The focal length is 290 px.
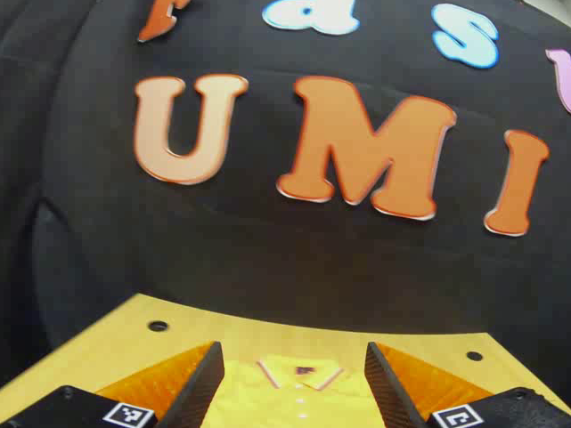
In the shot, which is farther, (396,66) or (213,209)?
(213,209)

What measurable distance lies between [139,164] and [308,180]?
48.4 centimetres

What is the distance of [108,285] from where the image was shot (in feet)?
2.447

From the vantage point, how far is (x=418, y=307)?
62.2 cm

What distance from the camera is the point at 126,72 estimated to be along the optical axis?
647mm

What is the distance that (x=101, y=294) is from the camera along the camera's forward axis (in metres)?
0.733

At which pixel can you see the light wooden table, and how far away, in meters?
(126, 338), 0.537 meters

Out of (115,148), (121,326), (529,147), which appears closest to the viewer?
(529,147)

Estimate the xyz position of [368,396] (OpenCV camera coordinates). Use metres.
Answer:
(0.165, 0.420, 0.450)

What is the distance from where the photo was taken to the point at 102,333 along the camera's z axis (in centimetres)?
52.4

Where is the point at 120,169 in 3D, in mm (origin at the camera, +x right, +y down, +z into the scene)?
(-491, -155, 742)

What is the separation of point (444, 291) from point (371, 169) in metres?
0.375

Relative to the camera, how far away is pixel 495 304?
0.534 m

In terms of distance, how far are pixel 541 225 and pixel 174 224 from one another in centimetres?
92.8

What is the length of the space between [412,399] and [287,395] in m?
0.477

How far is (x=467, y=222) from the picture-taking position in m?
0.532

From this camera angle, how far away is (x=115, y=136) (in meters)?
0.718

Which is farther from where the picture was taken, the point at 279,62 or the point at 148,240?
the point at 148,240
